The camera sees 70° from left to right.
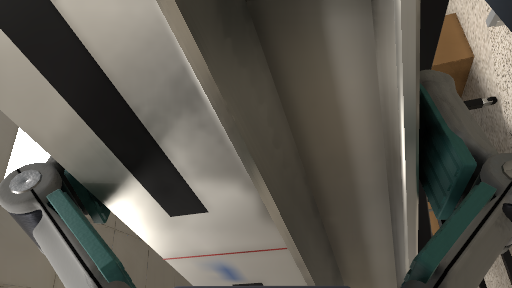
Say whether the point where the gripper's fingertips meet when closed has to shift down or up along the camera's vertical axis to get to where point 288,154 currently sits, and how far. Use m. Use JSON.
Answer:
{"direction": "down", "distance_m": 0.019}

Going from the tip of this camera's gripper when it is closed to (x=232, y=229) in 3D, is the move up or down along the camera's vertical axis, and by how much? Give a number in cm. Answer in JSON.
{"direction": "down", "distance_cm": 4.1}

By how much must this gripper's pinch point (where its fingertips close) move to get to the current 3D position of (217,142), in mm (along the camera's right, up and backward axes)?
(-12, -15, 55)

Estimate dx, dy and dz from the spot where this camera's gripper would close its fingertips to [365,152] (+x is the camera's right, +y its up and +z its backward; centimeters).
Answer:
(4.2, -1.9, -1.9)

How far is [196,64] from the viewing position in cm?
6.6

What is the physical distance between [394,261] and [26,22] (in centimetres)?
22.8

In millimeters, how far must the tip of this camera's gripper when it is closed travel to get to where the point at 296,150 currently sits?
27

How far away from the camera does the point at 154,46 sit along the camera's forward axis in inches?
2.49

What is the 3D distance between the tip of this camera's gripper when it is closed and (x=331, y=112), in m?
0.025

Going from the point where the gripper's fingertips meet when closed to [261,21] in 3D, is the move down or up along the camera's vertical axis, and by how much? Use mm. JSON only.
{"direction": "up", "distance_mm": 22}

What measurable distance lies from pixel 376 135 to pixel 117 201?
100mm

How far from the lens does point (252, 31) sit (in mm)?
109

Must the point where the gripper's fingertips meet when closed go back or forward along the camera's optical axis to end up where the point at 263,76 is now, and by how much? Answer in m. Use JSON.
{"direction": "back", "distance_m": 0.022}

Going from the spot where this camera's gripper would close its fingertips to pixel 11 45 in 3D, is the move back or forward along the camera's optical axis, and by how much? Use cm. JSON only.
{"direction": "back", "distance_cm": 7.1}

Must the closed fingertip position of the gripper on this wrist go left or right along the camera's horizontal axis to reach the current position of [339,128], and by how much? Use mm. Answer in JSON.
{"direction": "right", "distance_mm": 29}

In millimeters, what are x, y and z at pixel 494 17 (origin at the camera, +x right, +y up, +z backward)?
(1252, 664, -1928)

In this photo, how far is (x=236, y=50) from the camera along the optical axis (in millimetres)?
89

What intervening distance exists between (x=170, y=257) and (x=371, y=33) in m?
0.099

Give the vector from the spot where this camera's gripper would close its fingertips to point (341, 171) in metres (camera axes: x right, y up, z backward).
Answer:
(0.035, -0.028, -0.030)

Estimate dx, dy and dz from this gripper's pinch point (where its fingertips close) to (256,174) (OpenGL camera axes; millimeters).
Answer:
(-4, -23, 45)
